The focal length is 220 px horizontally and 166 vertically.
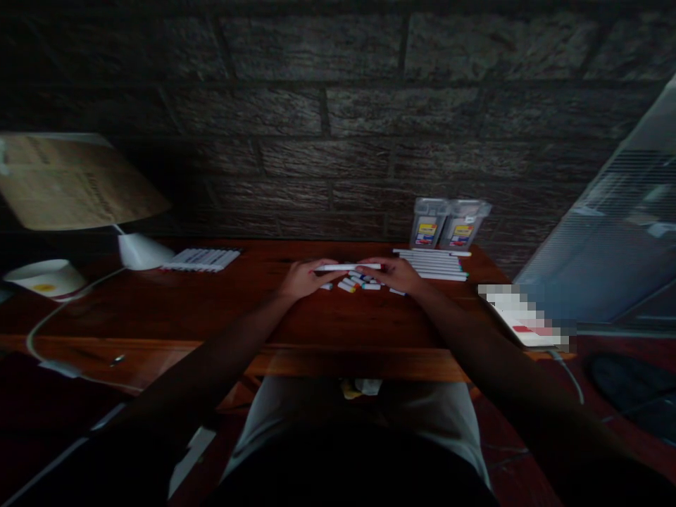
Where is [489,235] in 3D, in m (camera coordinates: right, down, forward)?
(0.429, -0.067, 0.596)

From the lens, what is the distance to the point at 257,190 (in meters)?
0.590

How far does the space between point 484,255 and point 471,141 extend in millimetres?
347

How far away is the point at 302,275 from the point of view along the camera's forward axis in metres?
0.398

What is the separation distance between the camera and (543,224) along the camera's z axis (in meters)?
0.549

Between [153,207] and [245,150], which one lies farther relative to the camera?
[245,150]

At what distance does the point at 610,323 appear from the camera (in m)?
0.928

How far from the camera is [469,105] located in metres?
0.408

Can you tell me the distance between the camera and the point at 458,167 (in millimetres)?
486

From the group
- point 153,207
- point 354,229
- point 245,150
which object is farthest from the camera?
point 354,229

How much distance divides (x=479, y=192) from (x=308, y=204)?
0.430m

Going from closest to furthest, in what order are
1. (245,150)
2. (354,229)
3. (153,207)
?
(153,207), (245,150), (354,229)

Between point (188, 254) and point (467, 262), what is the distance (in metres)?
0.671

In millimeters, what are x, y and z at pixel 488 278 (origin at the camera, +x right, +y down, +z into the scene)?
(329, 73, 459)

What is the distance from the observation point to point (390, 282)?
38.9cm

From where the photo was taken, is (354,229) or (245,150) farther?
(354,229)

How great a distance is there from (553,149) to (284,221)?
2.177ft

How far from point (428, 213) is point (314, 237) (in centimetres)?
33.3

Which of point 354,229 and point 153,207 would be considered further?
point 354,229

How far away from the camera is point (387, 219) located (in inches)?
23.72

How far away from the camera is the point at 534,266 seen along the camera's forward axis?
1.165m

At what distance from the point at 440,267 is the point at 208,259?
54.1 cm

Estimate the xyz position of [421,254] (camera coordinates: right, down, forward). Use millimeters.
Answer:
(209, 3, 543)
